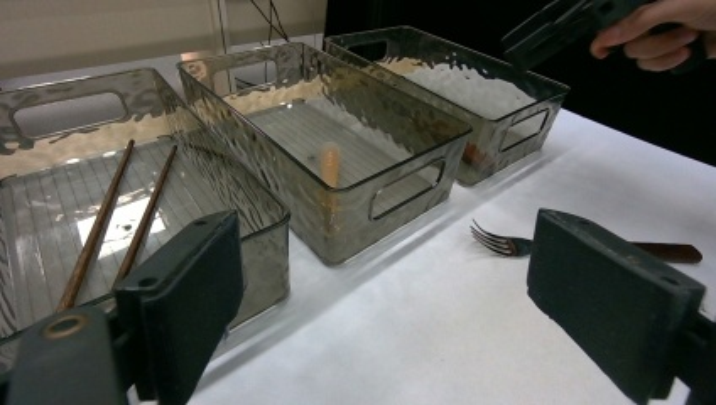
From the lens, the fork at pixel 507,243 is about 31 cm away.
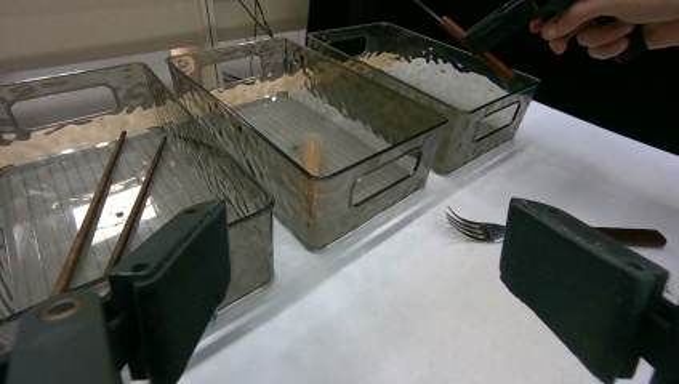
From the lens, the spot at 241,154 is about 31 cm away.
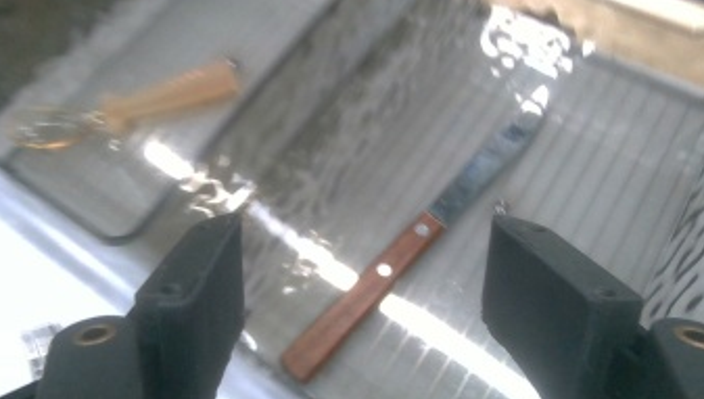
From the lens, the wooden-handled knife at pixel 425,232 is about 22 cm away.
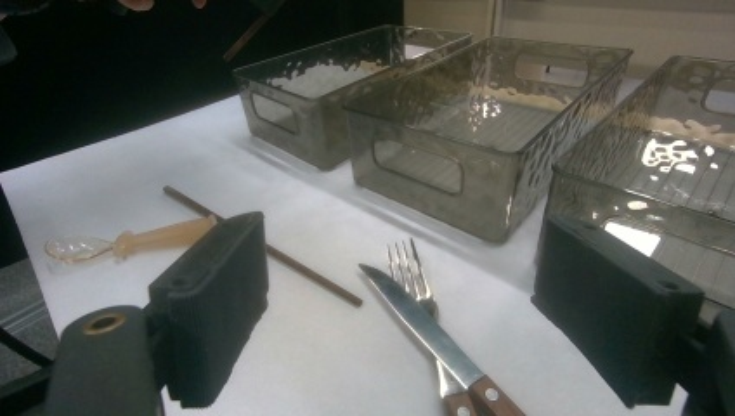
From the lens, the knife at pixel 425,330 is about 21 cm away.
